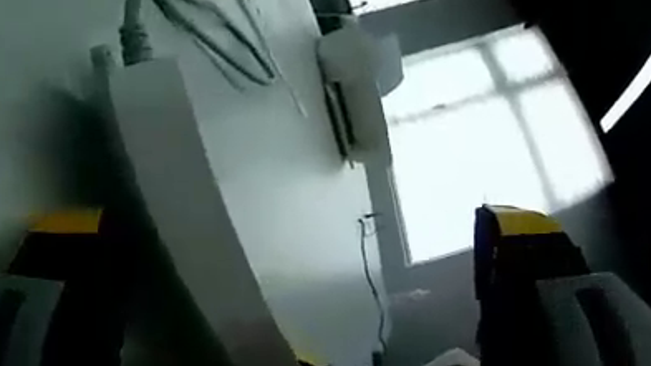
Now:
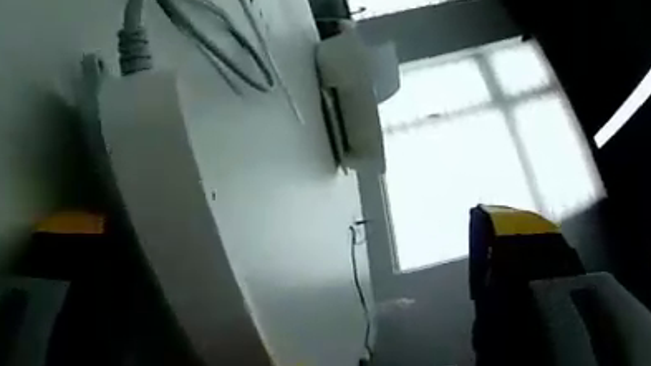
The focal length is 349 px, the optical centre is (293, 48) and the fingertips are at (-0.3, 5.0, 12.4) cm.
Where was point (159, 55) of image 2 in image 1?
[159, 47]
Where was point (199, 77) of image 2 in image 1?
[199, 72]
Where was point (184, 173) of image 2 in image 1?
[194, 161]
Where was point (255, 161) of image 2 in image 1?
[260, 157]
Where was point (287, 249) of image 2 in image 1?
[296, 245]
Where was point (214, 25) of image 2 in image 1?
[211, 21]
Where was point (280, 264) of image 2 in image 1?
[290, 260]
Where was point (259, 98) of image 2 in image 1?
[260, 93]
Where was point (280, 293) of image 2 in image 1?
[291, 289]
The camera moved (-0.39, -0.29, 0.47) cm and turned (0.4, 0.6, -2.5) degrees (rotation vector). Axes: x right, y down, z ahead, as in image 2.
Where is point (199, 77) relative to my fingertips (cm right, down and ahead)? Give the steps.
In image 1: (199, 72)
Lens distortion: small
With the camera's turn undone = (199, 72) rotated by (-0.4, -0.6, 2.5) degrees = (194, 70)
Disparity in y = 70 − 77 = -7 px, too small to triangulate
Depth ≈ 22.8 cm
Right of the camera ≈ -6.3 cm
Down from the camera ≈ 1.9 cm
From the fingertips = (right, down, depth) − fingertips = (-6.3, 1.9, 22.8) − (-0.3, 5.0, 12.4) = (-6.0, -3.1, 10.4) cm
Between the fingers? no
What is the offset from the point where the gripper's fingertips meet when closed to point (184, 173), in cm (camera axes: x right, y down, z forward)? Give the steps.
In image 1: (194, 161)
Lens distortion: too large to triangulate
Depth ≈ 8.8 cm
Right of the camera ≈ -3.0 cm
Down from the camera ≈ 3.4 cm
From the fingertips = (right, down, depth) − fingertips = (-3.0, 3.4, 8.8) − (-0.3, 5.0, 12.4) = (-2.7, -1.6, -3.6) cm
Between the fingers? maybe
